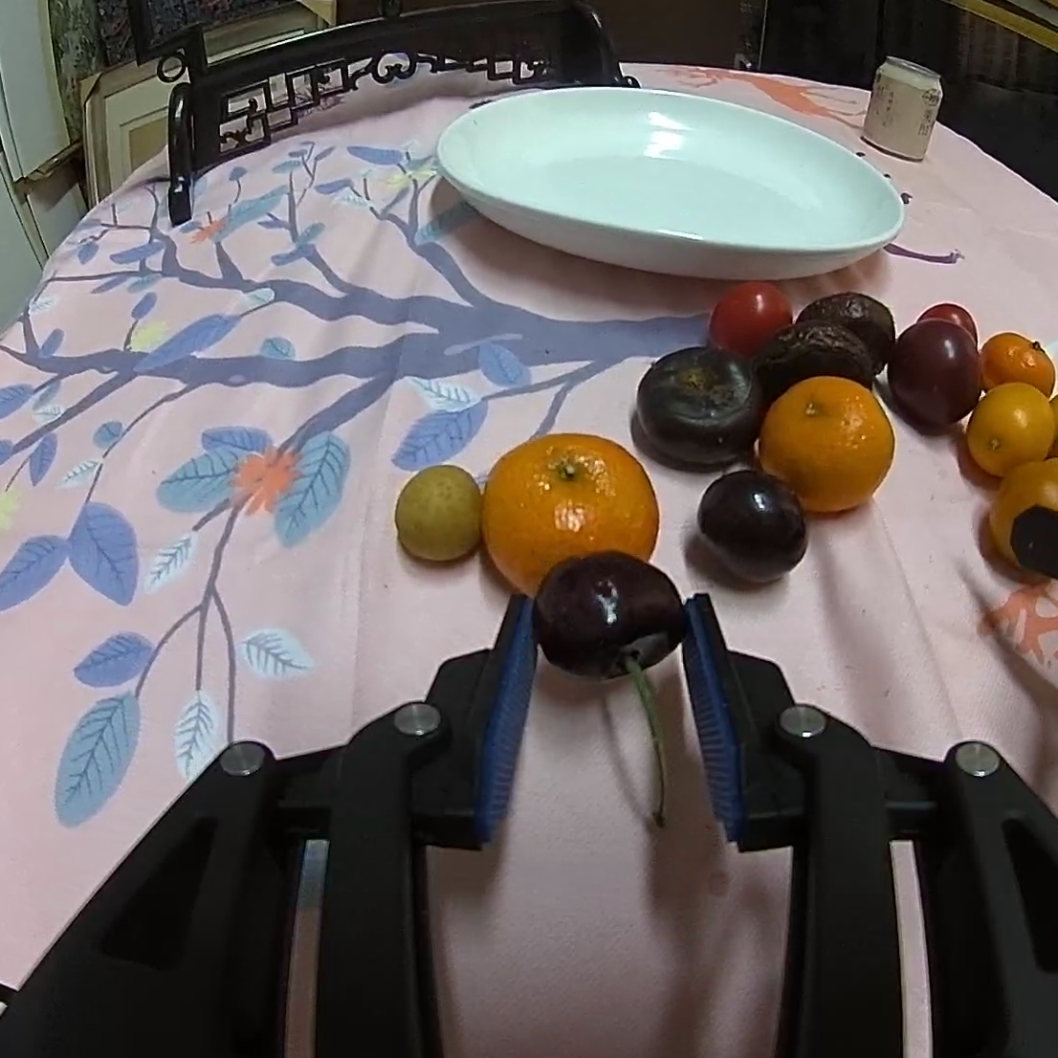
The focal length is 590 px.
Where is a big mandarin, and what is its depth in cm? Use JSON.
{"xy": [561, 497], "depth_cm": 13.4}
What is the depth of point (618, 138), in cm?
35.5
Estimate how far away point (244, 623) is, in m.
0.14
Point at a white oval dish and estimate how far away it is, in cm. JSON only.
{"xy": [667, 183], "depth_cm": 31.5}
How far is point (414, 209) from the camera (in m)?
0.29
